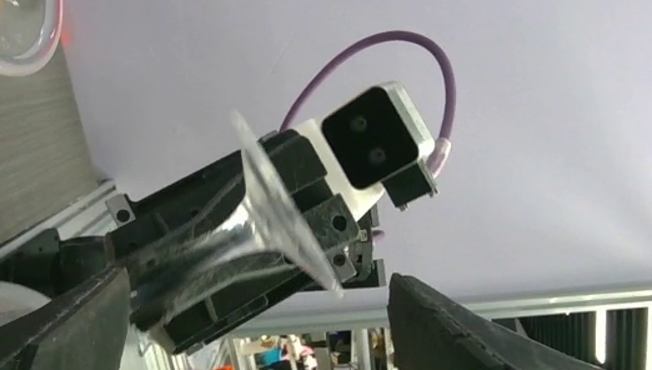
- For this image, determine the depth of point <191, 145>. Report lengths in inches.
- 35 inches
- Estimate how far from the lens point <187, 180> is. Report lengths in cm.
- 25 centimeters
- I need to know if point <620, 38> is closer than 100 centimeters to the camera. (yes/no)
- yes
